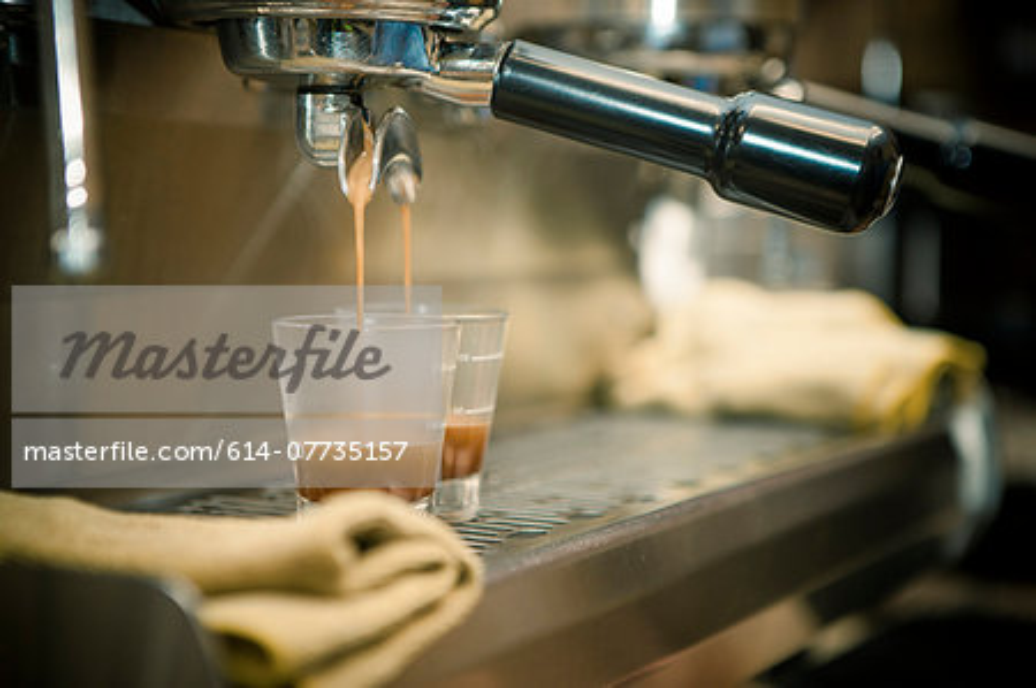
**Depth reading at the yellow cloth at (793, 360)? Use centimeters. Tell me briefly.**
Around 106.9 centimeters.

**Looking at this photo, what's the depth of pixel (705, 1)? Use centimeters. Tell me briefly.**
Approximately 98.6 centimeters.

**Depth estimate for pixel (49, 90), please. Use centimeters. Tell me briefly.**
It's 75.4 centimeters away.

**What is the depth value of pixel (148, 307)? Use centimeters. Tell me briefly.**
About 82.1 centimeters.

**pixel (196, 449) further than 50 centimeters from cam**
yes

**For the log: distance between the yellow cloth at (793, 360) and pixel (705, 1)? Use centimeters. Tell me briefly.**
Around 21.2 centimeters.

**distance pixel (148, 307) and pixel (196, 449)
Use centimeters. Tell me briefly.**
Straight line: 6.8 centimeters.

